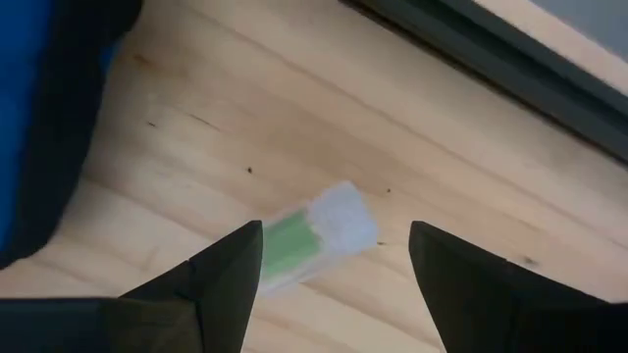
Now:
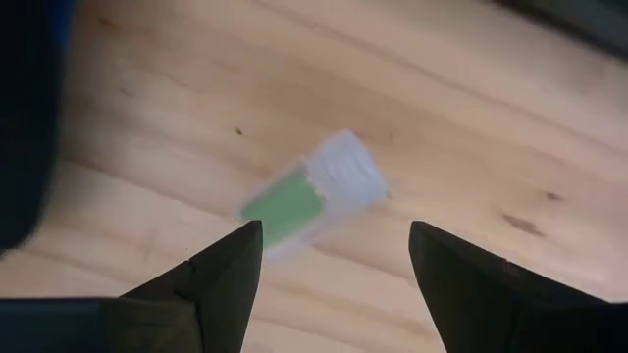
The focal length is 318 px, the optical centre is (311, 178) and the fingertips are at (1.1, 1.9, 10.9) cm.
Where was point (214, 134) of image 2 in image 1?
[226, 170]
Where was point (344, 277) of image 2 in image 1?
[331, 317]
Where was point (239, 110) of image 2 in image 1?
[252, 151]
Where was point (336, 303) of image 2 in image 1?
[320, 341]
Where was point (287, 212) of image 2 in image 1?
[285, 249]
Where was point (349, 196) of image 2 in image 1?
[344, 240]
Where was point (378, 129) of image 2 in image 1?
[376, 183]
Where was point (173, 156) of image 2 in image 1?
[184, 185]
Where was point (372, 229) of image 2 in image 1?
[362, 273]
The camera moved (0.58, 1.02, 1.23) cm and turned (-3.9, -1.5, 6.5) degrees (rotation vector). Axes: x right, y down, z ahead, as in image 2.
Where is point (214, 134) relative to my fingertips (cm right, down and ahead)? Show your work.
Same point in image 1: (226, 170)
Lens distortion: small
Corrected for the turn = (226, 170) rotated by (3.9, 1.5, -6.5) degrees = (233, 158)
Disparity in y = 158 - 134 = 24 px
Pixels from centre = 158 - 178 = -20 px
Depth = (focal length * move down - pixels from centre * move ahead) / disparity = (318 * 1.02 - (-20) * 1.23) / 24 = (324.36 - (-24.6)) / 24 = 348.96 / 24 = 14.5 cm
Right of the camera = (x - centre x) * depth / focal length = (214 - 311) * 14.5 / 318 = -4.4 cm
Down from the camera = (y - centre y) * depth / focal length = (134 - 178) * 14.5 / 318 = -2.0 cm
From the fingertips = (right, down, depth) - fingertips = (-4.4, -2.0, 14.5) - (1.1, 1.9, 10.9) = (-5.5, -3.9, 3.6) cm
If I closed now, would that point be between the fingertips? no
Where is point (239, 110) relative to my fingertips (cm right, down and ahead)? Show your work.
Same point in image 1: (252, 151)
Lens distortion: small
Corrected for the turn = (252, 151) rotated by (3.9, 1.5, -6.5) degrees = (256, 136)
Disparity in y = 136 - 110 = 26 px
Pixels from centre = 136 - 178 = -42 px
Depth = (focal length * move down - pixels from centre * move ahead) / disparity = (318 * 1.02 - (-42) * 1.23) / 26 = (324.36 - (-51.66)) / 26 = 376.02 / 26 = 14.5 cm
Right of the camera = (x - centre x) * depth / focal length = (239 - 311) * 14.5 / 318 = -3.3 cm
Down from the camera = (y - centre y) * depth / focal length = (110 - 178) * 14.5 / 318 = -3.1 cm
From the fingertips = (right, down, depth) - fingertips = (-3.3, -3.1, 14.5) - (1.1, 1.9, 10.9) = (-4.4, -5.0, 3.6) cm
If I closed now, would that point be between the fingertips? no
